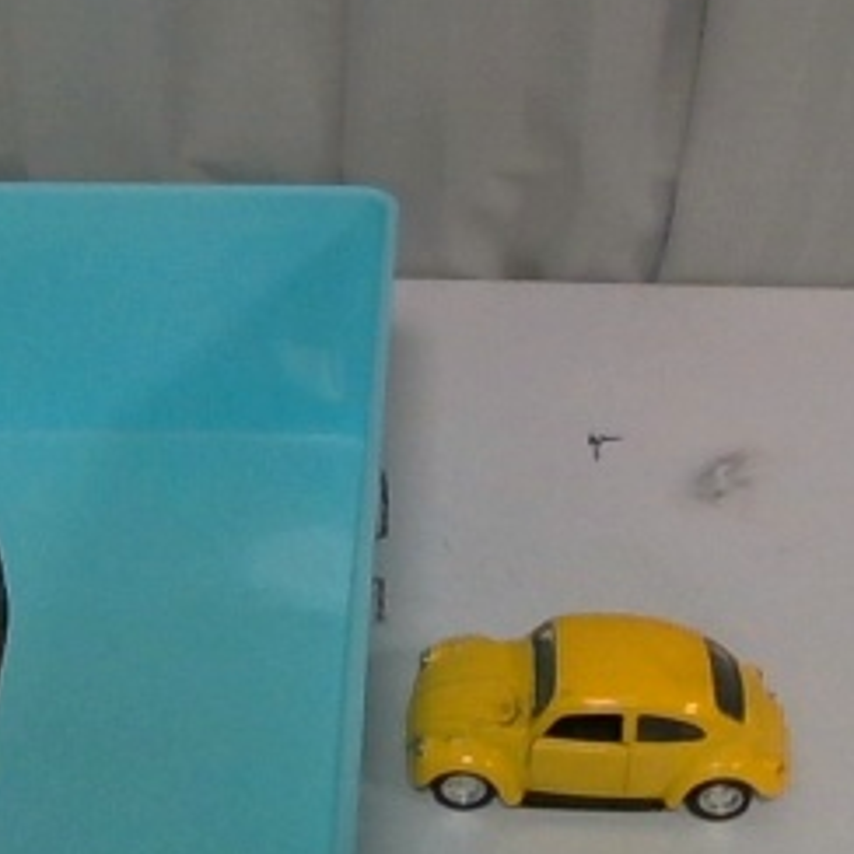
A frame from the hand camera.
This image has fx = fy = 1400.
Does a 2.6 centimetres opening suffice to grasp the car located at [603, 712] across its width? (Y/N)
N.

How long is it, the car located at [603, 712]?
The estimated length of the car located at [603, 712] is 10.2 centimetres.

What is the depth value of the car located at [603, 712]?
The depth of the car located at [603, 712] is 36.3 centimetres.

